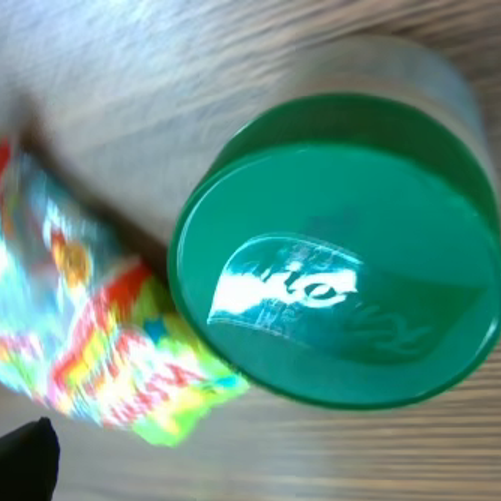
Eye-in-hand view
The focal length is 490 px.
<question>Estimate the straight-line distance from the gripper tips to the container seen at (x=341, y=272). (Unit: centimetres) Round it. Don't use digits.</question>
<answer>Four centimetres.</answer>
